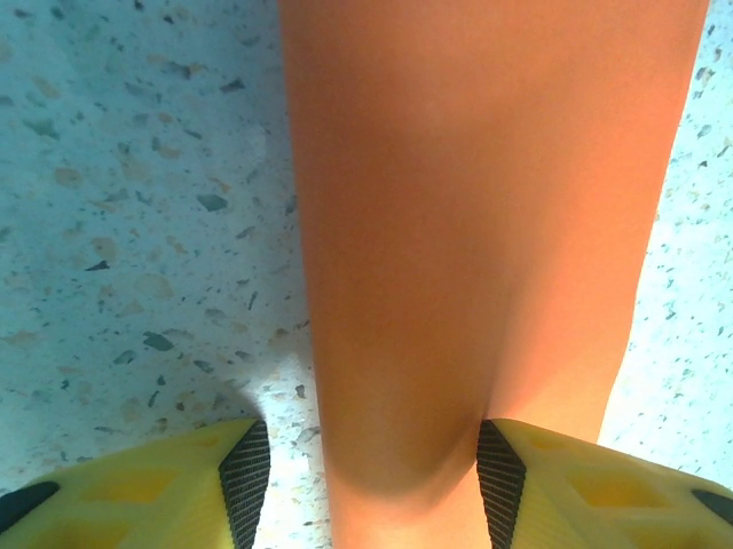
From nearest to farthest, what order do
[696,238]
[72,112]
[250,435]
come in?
[72,112]
[250,435]
[696,238]

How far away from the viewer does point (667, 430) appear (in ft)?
0.487

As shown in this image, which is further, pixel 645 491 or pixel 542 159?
pixel 542 159

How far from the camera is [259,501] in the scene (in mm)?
88

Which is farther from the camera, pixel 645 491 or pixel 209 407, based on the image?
pixel 209 407

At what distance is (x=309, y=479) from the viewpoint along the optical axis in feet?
0.335

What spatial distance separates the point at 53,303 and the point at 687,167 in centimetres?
13.1

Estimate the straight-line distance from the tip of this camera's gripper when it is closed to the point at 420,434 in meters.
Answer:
0.013

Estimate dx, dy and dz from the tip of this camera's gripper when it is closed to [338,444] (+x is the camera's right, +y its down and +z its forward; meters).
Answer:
(-0.007, 0.003, 0.003)

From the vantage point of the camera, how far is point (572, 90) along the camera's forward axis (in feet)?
0.267

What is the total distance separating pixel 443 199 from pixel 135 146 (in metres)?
0.050

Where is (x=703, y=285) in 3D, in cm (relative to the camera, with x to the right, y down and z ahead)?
(9.3, 0.3, 12.2)

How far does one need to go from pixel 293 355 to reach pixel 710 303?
0.394 ft

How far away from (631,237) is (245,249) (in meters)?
0.087

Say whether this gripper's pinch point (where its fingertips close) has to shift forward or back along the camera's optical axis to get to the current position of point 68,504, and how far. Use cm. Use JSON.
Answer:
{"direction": "back", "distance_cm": 3.5}

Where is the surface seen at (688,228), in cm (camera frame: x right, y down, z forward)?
(8.1, -1.1, 11.1)

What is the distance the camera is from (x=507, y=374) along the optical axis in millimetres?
104

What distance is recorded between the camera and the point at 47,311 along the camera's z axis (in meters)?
0.069

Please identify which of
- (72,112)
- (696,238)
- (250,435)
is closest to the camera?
(72,112)

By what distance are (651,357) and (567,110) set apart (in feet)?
0.275

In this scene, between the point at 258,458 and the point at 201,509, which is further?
the point at 258,458

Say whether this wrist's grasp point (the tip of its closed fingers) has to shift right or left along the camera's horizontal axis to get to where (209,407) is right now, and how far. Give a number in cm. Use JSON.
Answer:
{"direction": "left", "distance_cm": 3.2}

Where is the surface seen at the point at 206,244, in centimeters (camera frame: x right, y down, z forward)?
(-2.6, -0.5, 7.3)

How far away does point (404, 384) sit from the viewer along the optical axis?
9.3cm

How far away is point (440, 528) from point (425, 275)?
0.075 metres

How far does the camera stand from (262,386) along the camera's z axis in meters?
0.088

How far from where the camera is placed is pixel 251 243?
0.075 meters
